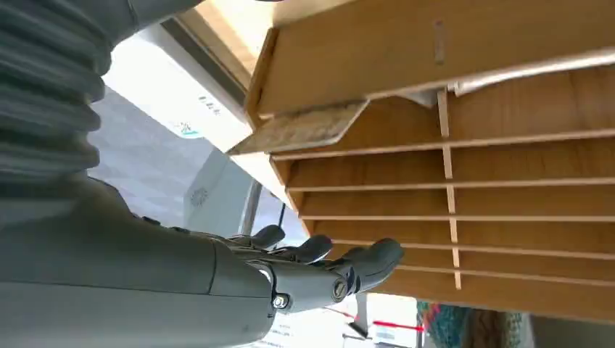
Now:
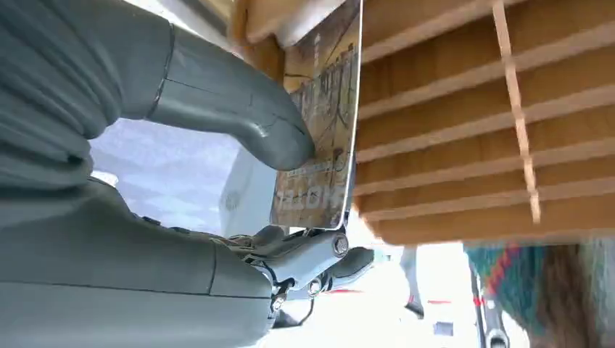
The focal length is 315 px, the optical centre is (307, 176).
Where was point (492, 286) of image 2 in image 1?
[428, 319]
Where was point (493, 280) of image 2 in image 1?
[429, 315]
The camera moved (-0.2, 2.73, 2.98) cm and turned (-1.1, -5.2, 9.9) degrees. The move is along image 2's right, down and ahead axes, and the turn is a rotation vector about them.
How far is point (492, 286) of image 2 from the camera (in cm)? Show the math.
Match in image 1: (428, 319)
Lens distortion: small
Corrected for the turn = (428, 319) rotated by (1.1, 5.2, -9.9) degrees = (484, 292)
Disparity in x = 484 - 492 = -8 px, too small to triangulate
Depth by eye ≈ 68.9 cm
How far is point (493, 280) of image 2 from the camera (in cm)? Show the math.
Match in image 1: (429, 315)
Lens distortion: small
Corrected for the turn = (429, 315) rotated by (1.1, 5.2, -9.9) degrees = (485, 287)
Disparity in x = 485 - 493 = -8 px, too small to triangulate
Depth by eye ≈ 68.9 cm
